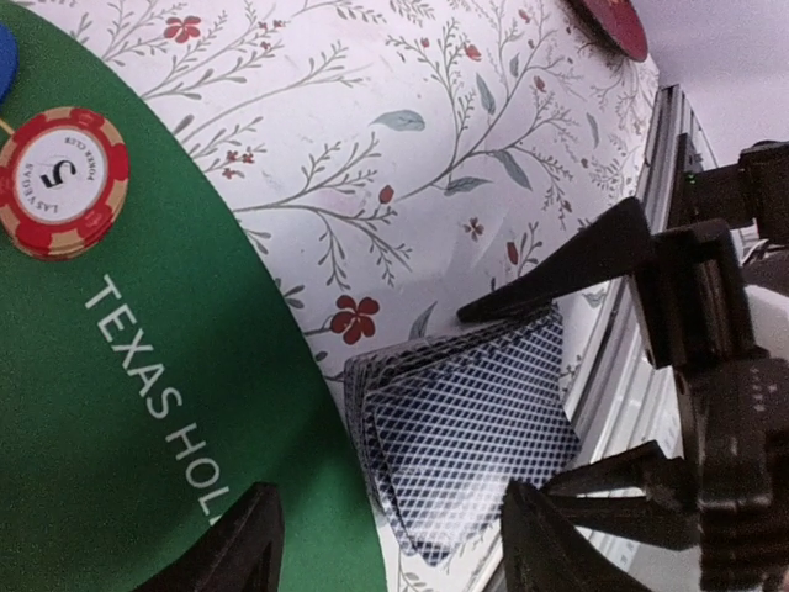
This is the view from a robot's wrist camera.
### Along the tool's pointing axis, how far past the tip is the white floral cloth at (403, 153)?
Something like 4.2 in.

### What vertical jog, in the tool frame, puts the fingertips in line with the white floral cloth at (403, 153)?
Shift 2.6 in up.

